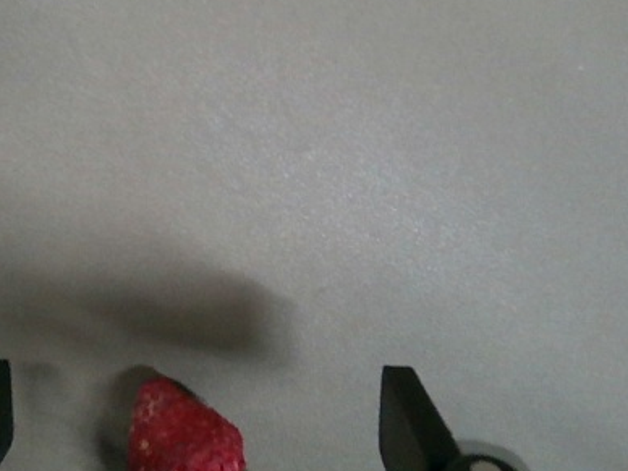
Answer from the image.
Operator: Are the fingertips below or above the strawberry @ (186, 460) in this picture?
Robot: above
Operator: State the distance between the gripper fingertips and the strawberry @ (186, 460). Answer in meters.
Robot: 0.018 meters
